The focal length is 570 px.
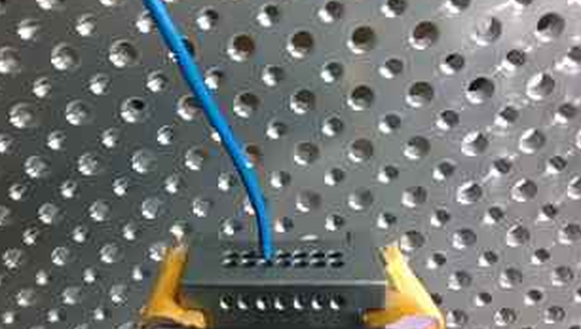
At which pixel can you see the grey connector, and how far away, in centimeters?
(283, 280), 11.4 centimeters

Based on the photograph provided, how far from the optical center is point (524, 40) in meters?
0.19

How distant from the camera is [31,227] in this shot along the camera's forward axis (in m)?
0.22

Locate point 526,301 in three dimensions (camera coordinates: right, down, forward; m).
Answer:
(0.099, 0.057, 0.241)

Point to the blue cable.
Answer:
(202,86)

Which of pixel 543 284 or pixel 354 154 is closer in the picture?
pixel 354 154

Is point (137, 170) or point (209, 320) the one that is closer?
point (209, 320)

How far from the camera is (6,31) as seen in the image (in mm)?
192

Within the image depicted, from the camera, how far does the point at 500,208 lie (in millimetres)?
222

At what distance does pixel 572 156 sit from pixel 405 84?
68 mm

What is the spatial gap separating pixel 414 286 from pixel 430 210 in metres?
0.10

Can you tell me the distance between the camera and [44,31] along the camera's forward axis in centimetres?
19.2

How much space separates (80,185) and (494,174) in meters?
0.16

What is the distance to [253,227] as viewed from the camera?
224mm

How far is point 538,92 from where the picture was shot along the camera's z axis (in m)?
0.20

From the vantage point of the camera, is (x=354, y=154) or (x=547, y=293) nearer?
(x=354, y=154)

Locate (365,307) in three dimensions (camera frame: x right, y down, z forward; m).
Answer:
(0.015, 0.029, 0.114)

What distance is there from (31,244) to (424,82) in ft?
0.54

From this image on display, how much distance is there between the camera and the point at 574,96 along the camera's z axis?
20.2 cm
